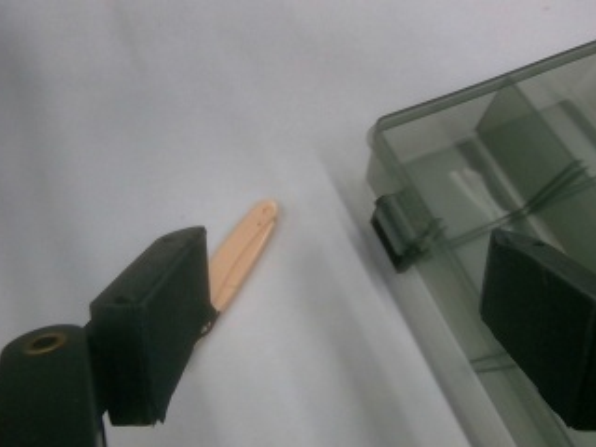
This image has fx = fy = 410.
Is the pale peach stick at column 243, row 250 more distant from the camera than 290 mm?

No

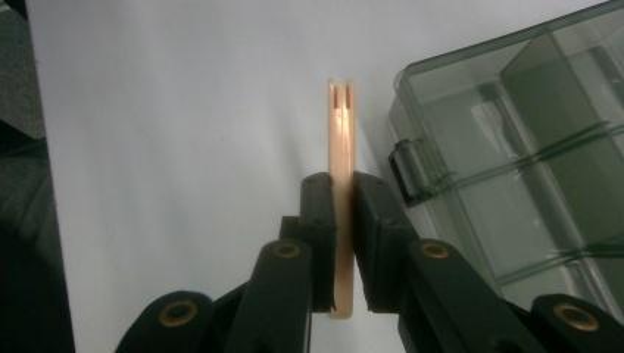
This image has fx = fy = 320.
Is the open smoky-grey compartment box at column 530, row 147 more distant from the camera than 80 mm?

Yes

